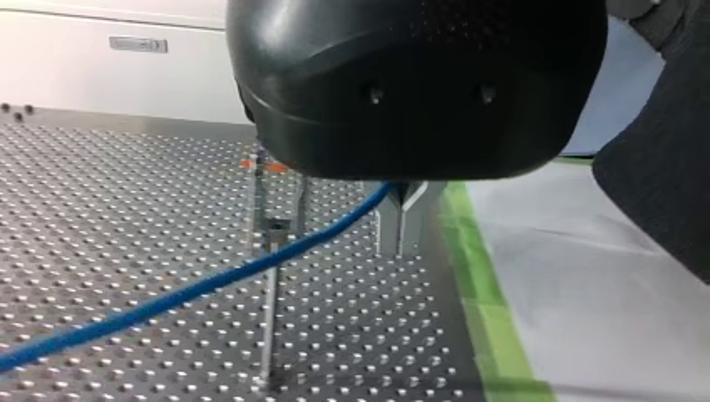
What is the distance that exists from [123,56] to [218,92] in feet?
0.683

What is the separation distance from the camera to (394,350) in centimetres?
38.7

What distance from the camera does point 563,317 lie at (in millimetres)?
448

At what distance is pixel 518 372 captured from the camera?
38.2cm

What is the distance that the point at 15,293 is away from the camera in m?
0.387

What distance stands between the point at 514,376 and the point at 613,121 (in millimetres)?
613

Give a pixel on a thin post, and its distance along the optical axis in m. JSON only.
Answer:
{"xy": [270, 293], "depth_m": 0.307}

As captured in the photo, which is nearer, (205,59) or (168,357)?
(168,357)

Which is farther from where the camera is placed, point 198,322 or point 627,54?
point 627,54

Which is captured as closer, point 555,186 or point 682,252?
point 682,252

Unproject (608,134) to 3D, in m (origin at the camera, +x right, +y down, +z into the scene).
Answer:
(0.394, -0.130, 0.812)

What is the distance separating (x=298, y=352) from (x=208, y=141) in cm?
38.7

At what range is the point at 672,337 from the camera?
454 millimetres

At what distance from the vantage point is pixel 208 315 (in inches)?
15.42

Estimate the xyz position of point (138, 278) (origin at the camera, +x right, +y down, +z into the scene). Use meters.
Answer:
(-0.182, 0.051, 0.417)

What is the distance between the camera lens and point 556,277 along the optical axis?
19.85 inches

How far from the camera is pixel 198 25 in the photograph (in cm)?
108.5

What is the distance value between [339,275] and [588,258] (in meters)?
0.279
